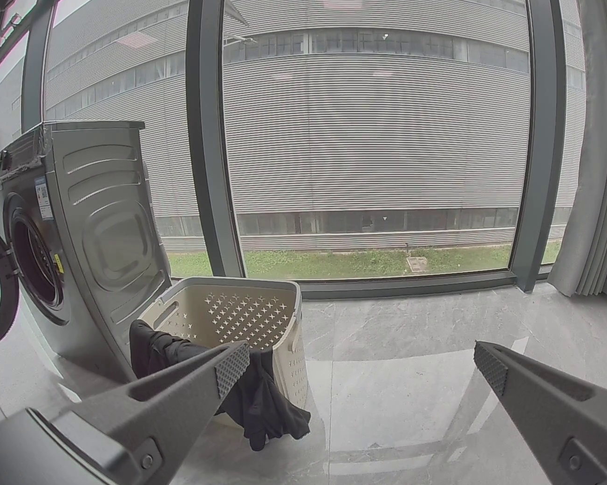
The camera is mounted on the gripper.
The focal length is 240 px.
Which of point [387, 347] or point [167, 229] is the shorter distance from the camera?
point [387, 347]
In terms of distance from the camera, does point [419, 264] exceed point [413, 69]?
yes
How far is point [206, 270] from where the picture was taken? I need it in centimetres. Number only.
125.9
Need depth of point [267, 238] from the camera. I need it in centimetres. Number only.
114.9
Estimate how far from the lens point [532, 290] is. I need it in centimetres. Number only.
88.3
